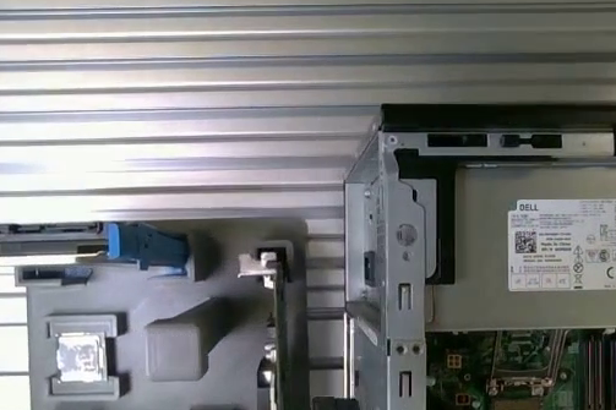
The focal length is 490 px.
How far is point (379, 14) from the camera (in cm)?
37.7
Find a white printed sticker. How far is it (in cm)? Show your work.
Pixel: (585, 244)
Opposite edges: (588, 200), (589, 289)
Size in the image = sqrt((589 - 588)^2 + (289 - 200)^2) = 89 px
Actual size ≈ 4.2 cm
Depth = focal length * actual size / size in the image = 490 * 4.2 / 89 = 23.1 cm
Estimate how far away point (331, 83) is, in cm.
37.8
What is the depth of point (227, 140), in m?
0.378
